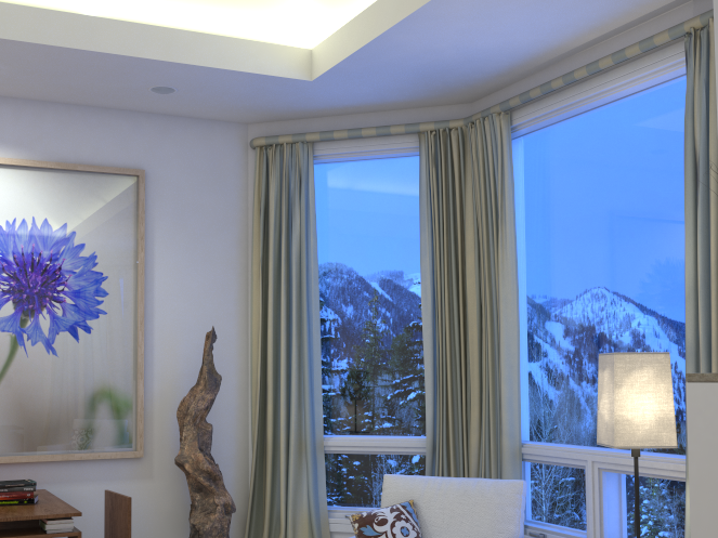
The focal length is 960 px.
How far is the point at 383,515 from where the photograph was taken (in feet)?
12.8

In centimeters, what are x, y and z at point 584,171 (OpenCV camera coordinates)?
(98, -42, 422)

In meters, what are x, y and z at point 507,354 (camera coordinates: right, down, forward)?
(0.68, 0.40, 4.44)

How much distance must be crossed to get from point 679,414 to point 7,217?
124 inches

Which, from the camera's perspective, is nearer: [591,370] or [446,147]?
[591,370]

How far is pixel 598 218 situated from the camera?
413 cm

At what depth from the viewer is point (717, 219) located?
334 centimetres

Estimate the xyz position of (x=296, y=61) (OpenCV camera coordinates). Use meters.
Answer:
(-0.29, -0.96, 4.46)

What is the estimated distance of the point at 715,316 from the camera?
3.31 metres

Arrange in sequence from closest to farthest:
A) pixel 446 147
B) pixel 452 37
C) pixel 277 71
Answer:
pixel 452 37, pixel 277 71, pixel 446 147

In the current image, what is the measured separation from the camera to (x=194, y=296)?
196 inches

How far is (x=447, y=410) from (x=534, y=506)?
0.66 meters

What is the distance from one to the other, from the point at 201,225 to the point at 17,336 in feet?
3.60

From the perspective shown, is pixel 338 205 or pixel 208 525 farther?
pixel 338 205

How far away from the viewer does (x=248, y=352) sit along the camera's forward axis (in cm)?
509

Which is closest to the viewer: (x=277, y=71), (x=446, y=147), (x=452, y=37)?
(x=452, y=37)

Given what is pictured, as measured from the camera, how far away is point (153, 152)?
16.3 ft

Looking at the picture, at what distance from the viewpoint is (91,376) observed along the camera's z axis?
184 inches

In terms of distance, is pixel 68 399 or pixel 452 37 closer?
pixel 452 37

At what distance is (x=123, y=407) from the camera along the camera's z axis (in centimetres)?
474

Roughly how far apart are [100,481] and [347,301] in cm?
155

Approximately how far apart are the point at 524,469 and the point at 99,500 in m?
2.07

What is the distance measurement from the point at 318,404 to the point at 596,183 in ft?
5.90
